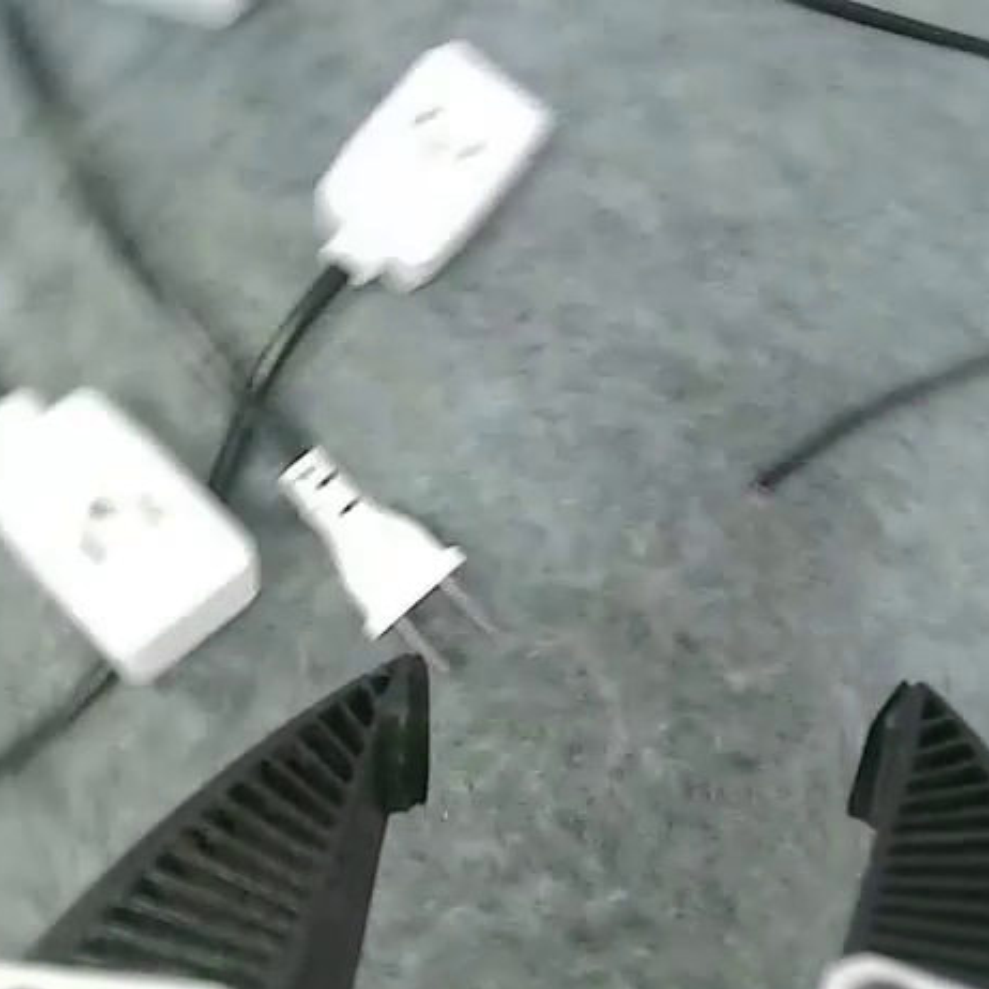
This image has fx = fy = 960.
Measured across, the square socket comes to 3 cm.
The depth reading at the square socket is 17 cm.
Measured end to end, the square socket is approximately 6 cm.
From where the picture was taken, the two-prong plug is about 20 cm away.
